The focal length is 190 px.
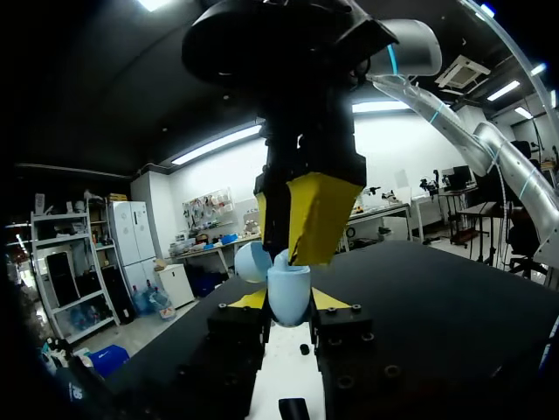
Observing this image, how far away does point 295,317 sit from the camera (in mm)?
87

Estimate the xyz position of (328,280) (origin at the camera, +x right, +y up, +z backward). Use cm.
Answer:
(9.2, -15.1, -44.2)

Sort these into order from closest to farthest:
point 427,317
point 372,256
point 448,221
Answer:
point 427,317 < point 372,256 < point 448,221

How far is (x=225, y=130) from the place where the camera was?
284.8cm

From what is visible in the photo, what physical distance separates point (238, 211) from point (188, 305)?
6.023 ft

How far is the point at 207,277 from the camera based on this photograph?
259.2 cm

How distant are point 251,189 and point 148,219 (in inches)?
87.29

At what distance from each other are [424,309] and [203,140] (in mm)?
3624

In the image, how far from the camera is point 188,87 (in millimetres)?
1984

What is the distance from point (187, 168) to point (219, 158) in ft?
2.748

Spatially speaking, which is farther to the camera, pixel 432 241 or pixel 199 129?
pixel 199 129

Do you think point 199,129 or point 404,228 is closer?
point 404,228

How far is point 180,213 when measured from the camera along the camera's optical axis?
337.8 centimetres

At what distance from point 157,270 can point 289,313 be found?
2.893 meters

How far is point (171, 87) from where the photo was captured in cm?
183.5

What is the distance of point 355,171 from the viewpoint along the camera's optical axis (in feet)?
0.218

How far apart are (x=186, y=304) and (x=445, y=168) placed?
5.240m

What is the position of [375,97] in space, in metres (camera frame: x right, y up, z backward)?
(1.444, 2.139, -2.459)

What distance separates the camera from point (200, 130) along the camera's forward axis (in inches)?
114.82

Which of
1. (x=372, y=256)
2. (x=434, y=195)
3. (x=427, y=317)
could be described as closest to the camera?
(x=427, y=317)

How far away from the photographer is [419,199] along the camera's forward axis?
7.533 feet

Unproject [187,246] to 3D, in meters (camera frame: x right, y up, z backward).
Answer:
(-1.908, -0.472, -2.946)

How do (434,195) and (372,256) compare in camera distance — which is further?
(434,195)
